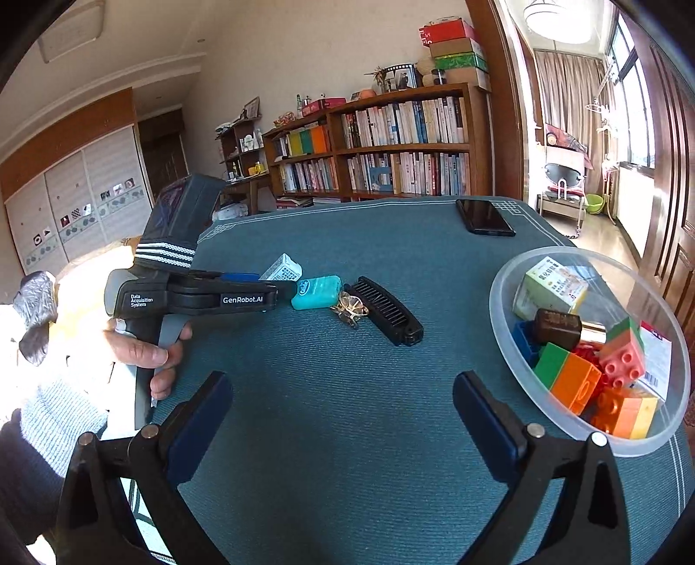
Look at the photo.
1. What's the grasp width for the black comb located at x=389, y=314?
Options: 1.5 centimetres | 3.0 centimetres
3.0 centimetres
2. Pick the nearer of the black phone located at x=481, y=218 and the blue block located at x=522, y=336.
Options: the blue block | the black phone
the blue block
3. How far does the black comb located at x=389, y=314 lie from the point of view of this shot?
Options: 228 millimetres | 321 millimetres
228 millimetres
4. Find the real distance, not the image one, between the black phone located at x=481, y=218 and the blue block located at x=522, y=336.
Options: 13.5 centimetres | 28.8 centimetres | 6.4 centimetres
28.8 centimetres
